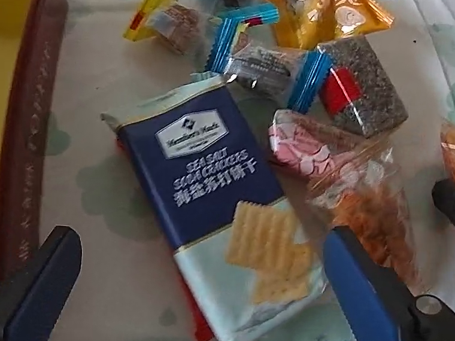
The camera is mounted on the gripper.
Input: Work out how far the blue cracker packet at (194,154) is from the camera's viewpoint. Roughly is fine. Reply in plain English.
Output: Relative to the camera, the blue cracker packet at (194,154) sits at a depth of 16 cm.
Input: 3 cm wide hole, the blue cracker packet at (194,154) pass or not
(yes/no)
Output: No.
